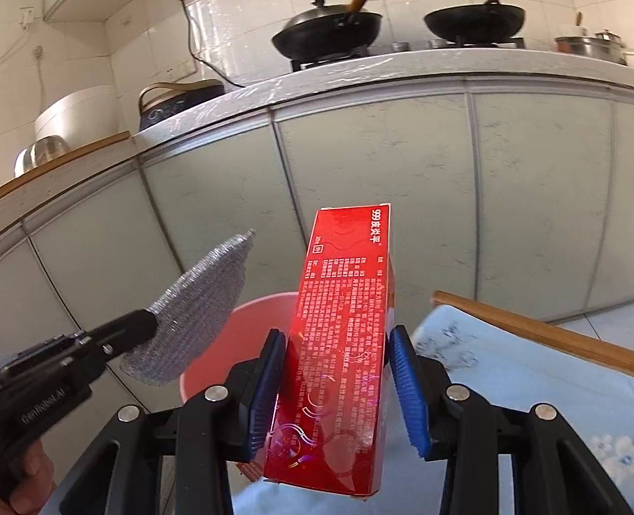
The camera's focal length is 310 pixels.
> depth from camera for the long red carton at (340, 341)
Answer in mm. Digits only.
116
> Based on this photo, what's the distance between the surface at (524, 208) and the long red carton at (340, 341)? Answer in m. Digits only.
0.658
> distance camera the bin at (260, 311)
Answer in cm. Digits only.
42.5
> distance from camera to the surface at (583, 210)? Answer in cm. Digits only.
53.0
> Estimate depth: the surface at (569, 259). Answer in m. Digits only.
0.602
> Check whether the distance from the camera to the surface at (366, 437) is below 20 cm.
Yes.
